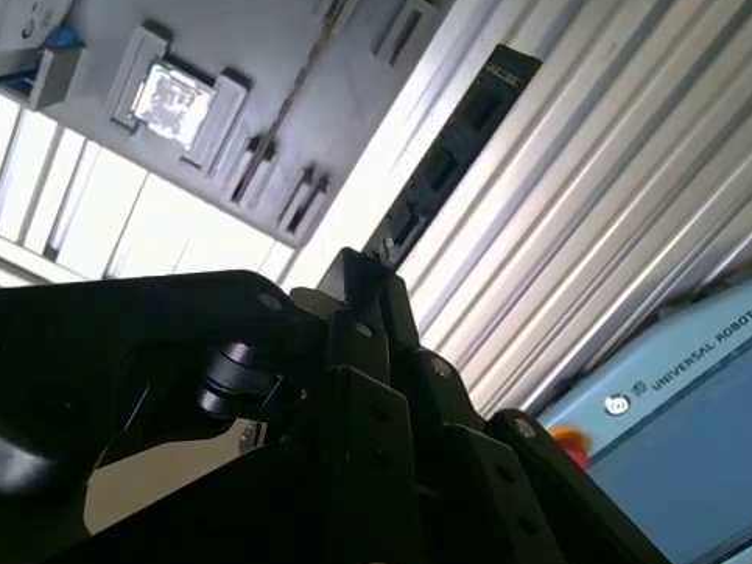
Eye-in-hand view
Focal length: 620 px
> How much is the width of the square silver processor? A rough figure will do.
37 mm.
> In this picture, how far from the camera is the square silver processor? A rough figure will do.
331 mm.
